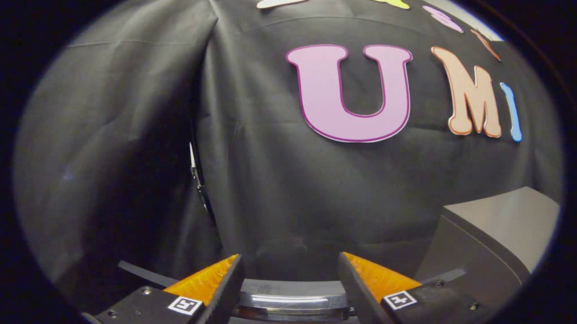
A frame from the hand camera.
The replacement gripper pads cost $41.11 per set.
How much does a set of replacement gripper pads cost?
$41.11 per set
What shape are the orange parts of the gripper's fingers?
They are roughly triangular, tapering to a point.
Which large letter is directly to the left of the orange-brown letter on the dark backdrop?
The letter U
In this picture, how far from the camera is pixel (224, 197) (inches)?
16.1 inches.
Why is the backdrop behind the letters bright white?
It isn't white; the backdrop behind the letters is black.
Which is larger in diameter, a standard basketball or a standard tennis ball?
A standard basketball is larger in diameter than a tennis ball.
